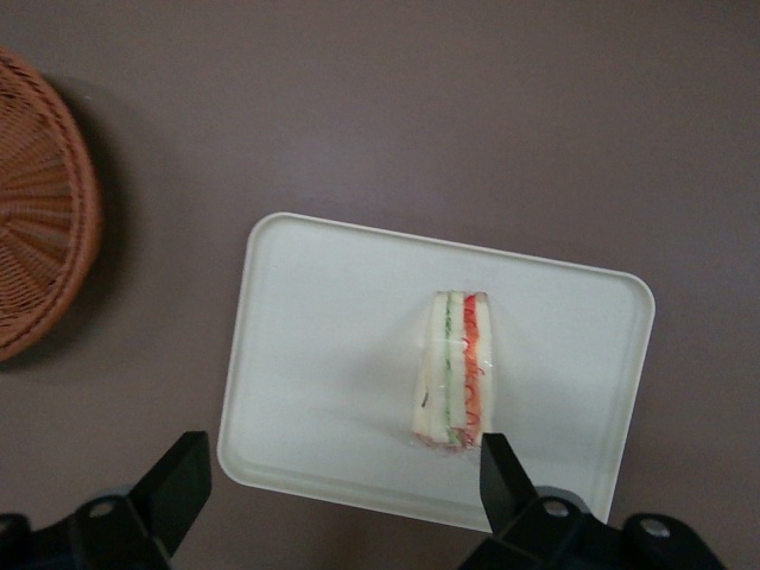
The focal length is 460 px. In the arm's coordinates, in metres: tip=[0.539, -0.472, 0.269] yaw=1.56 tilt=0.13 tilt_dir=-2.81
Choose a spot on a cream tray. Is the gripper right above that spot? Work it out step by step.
Cream tray: pixel (309, 358)
Spot straight below the gripper: (382, 335)
Error right in the image: about -0.069 m
Error up in the image: about -0.021 m
Image right, in the arm's axes = (cos(yaw), sin(yaw)) = (cos(1.56), sin(1.56)) = (0.011, 1.000)
Image up, in the arm's axes = (-sin(yaw), cos(yaw)) = (-1.000, 0.011)
Move = error right * image right + error up * image up = -0.069 * (0.011, 1.000) + (-0.021) * (-1.000, 0.011) = (0.020, -0.069) m
New position = tip + move = (0.539, -0.472) + (0.020, -0.069) = (0.559, -0.541) m
Length of the move = sqrt(0.020^2 + (-0.069)^2) = 0.072 m
Lined up (within 0.02 m)? 0.072 >= 0.02, so no
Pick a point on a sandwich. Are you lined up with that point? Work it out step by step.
Sandwich: pixel (455, 369)
Spot straight below the gripper: (382, 335)
Error right in the image: about 0.061 m
Error up in the image: about -0.020 m
Image right, in the arm's axes = (cos(yaw), sin(yaw)) = (cos(1.56), sin(1.56)) = (0.011, 1.000)
Image up, in the arm's axes = (-sin(yaw), cos(yaw)) = (-1.000, 0.011)
Move = error right * image right + error up * image up = 0.061 * (0.011, 1.000) + (-0.020) * (-1.000, 0.011) = (0.021, 0.061) m
New position = tip + move = (0.539, -0.472) + (0.021, 0.061) = (0.560, -0.411) m
Length of the move = sqrt(0.021^2 + 0.061^2) = 0.065 m
Lined up (within 0.02 m)? 0.065 >= 0.02, so no
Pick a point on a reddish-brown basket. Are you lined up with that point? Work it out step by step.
Reddish-brown basket: pixel (35, 226)
Spot straight below the gripper: (382, 335)
Error right in the image: about -0.318 m
Error up in the image: about 0.107 m
Image right, in the arm's axes = (cos(yaw), sin(yaw)) = (cos(1.56), sin(1.56)) = (0.011, 1.000)
Image up, in the arm's axes = (-sin(yaw), cos(yaw)) = (-1.000, 0.011)
Move = error right * image right + error up * image up = -0.318 * (0.011, 1.000) + 0.107 * (-1.000, 0.011) = (-0.110, -0.317) m
New position = tip + move = (0.539, -0.472) + (-0.110, -0.317) = (0.429, -0.789) m
Length of the move = sqrt((-0.110)^2 + (-0.317)^2) = 0.336 m
Lined up (within 0.02 m)? 0.336 >= 0.02, so no
